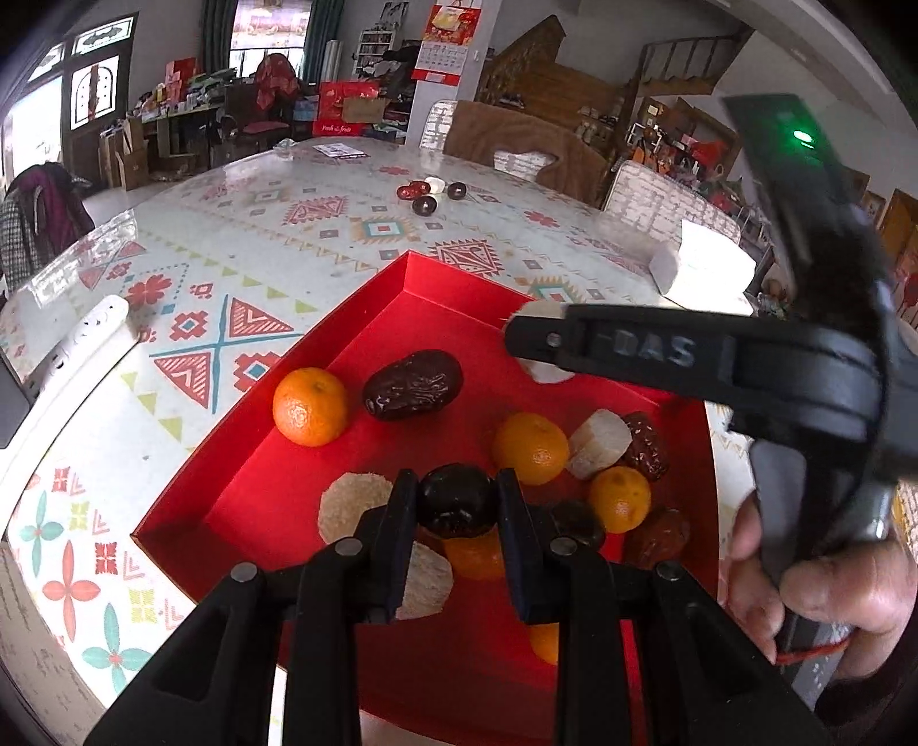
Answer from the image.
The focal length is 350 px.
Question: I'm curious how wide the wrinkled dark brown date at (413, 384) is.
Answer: 3.0cm

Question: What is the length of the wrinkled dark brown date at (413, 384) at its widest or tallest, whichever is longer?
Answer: 5.2cm

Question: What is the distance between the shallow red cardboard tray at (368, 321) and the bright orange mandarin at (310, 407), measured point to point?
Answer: 9.6cm

